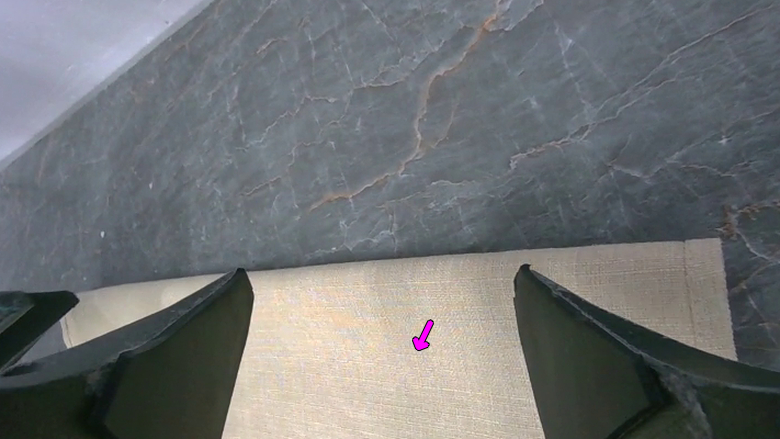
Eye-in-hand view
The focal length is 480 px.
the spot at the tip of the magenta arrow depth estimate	0.225m
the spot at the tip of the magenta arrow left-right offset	right 0.016m
